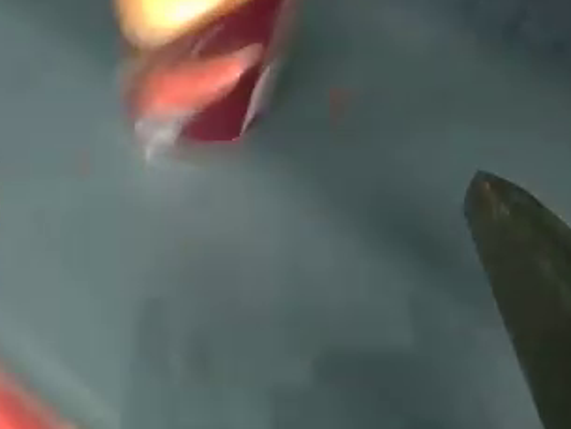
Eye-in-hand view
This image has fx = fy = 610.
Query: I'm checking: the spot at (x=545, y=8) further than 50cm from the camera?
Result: no
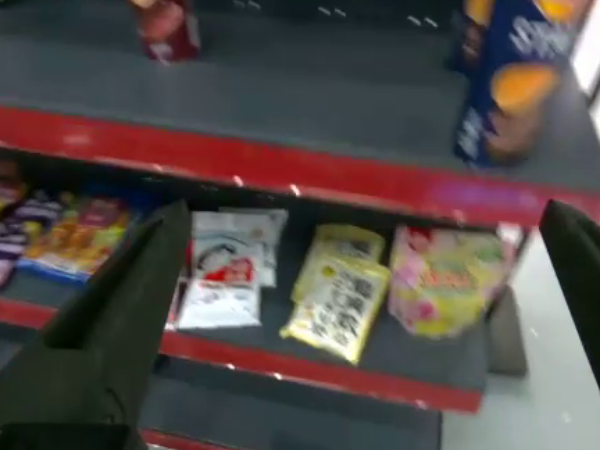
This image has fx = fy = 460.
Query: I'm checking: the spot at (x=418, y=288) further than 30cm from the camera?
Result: yes
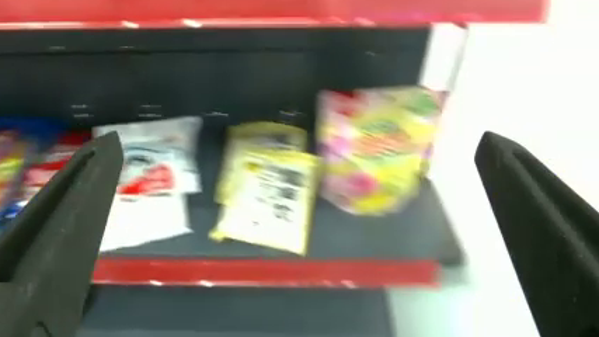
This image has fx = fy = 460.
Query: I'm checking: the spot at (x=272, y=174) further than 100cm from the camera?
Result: no
